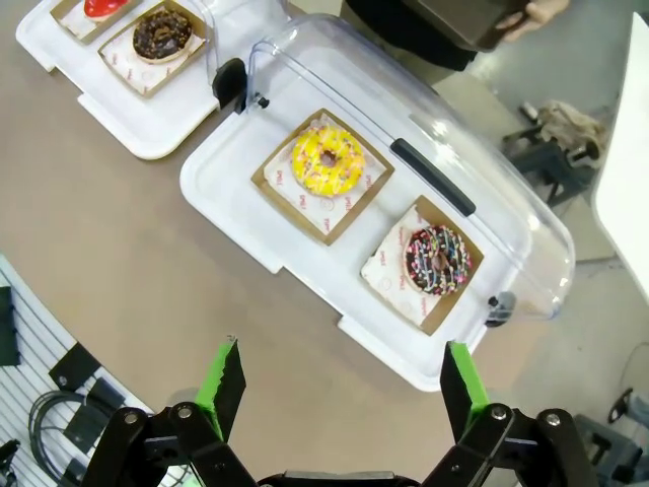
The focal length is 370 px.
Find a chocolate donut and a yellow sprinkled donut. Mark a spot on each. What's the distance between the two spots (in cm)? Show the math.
Chocolate donut: pixel (160, 36), depth ≈ 43.8 cm
Yellow sprinkled donut: pixel (328, 156), depth ≈ 46.8 cm
Difference in the image plane ≈ 31.4 cm
Depth difference = 46.8 − 43.8 = 3.0 cm
Total distance = √(difference in the image plane² + depth difference²) = √(31.4² + 3.0²) = 31.5 cm
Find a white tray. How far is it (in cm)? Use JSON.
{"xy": [152, 126], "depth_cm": 44.1}
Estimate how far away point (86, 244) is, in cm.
42.1
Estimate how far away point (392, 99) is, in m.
0.323
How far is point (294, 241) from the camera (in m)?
0.468
